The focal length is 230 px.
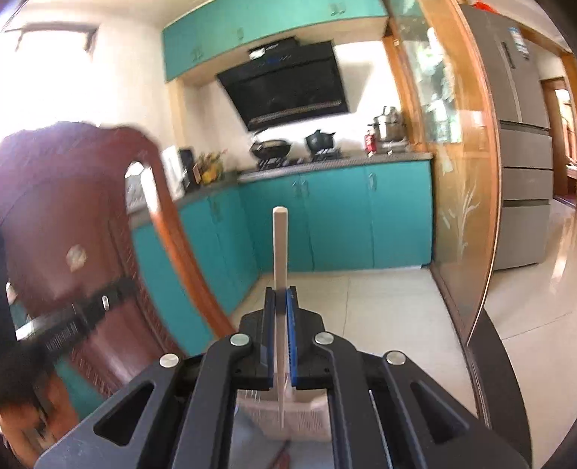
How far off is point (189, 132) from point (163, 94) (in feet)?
1.439

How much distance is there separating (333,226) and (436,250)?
735 millimetres

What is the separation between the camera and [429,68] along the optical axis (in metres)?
0.819

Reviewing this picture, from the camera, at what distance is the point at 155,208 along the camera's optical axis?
0.352 meters

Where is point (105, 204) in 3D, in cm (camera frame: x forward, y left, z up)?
(26.0, 26.8, 4.5)

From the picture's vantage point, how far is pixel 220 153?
2.009 metres

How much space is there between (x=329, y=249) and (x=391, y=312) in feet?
2.016

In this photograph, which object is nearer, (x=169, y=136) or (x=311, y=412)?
(x=311, y=412)

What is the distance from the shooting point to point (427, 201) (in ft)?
4.200

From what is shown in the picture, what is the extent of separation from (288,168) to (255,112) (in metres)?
0.712

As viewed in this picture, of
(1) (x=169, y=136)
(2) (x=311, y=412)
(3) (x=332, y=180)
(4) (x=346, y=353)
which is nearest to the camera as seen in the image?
(4) (x=346, y=353)

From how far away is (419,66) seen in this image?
0.944 m

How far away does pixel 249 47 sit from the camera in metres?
1.307

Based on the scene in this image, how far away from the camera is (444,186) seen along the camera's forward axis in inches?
42.56

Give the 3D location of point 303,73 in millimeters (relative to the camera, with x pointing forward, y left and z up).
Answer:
(1406, -119, 1187)

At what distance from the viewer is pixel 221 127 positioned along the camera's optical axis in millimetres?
1949

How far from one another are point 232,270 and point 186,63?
1.711m

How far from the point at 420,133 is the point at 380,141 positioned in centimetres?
35.3

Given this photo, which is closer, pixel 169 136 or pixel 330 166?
pixel 330 166

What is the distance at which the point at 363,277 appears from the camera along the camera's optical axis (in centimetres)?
154.0

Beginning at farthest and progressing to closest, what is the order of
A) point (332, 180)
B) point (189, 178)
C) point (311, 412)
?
point (332, 180)
point (189, 178)
point (311, 412)

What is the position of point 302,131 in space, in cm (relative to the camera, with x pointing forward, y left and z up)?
(180.5, -12.3, 86.3)

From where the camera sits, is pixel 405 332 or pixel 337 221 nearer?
pixel 405 332
